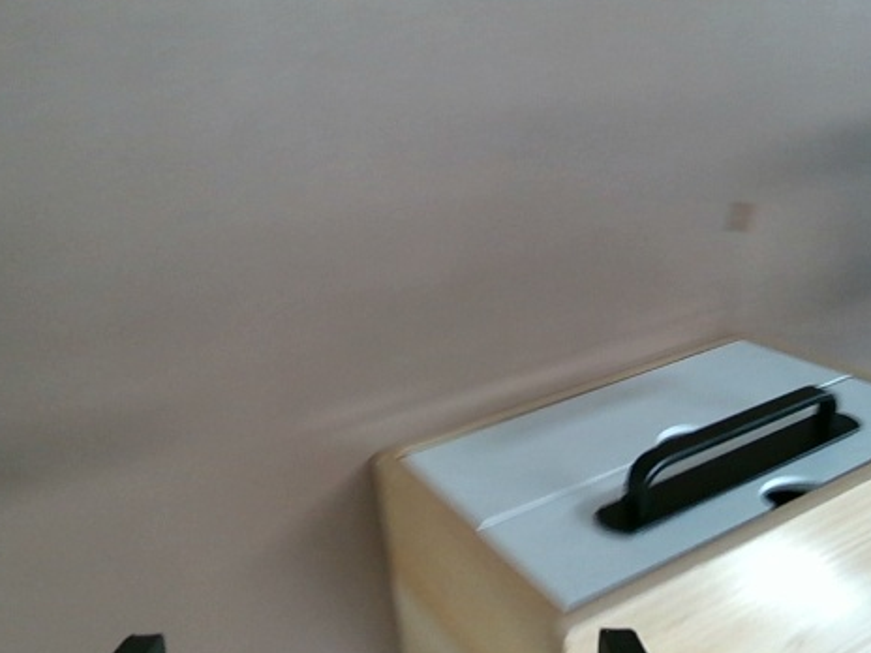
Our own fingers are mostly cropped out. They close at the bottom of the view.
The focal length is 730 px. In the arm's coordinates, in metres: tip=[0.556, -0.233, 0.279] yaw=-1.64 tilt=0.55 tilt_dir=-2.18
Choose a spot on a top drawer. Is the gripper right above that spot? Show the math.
Top drawer: pixel (560, 558)
Going straight down, the gripper lands at: (169, 324)
Offset right in the picture ~ 0.151 m
Offset up in the picture ~ -0.106 m
Picture right, in the arm's axes = (cos(yaw), sin(yaw)) = (cos(-1.64), sin(-1.64)) = (-0.069, -0.998)
Picture up, in the arm's axes = (-sin(yaw), cos(yaw)) = (0.998, -0.069)
Move = offset right * picture right + offset up * picture up = 0.151 * (-0.069, -0.998) + (-0.106) * (0.998, -0.069) = (-0.116, -0.143) m
New position = tip + move = (0.556, -0.233) + (-0.116, -0.143) = (0.440, -0.376) m
Length of the move = sqrt((-0.116)**2 + (-0.143)**2) = 0.184 m
Lined up (within 0.02 m)? 0.184 >= 0.02, so no
